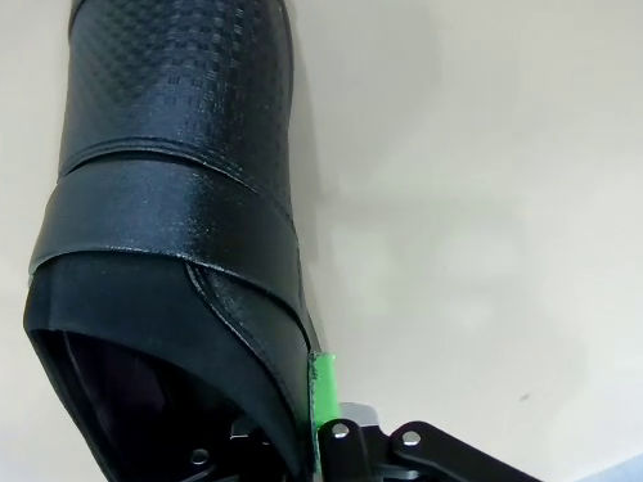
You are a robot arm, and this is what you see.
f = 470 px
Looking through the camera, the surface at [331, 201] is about 19 cm away.
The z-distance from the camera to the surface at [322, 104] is 18 cm.
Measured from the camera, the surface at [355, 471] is 9 cm away.
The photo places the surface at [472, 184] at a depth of 19 cm.
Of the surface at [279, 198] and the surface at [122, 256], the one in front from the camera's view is the surface at [122, 256].
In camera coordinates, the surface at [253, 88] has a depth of 11 cm.
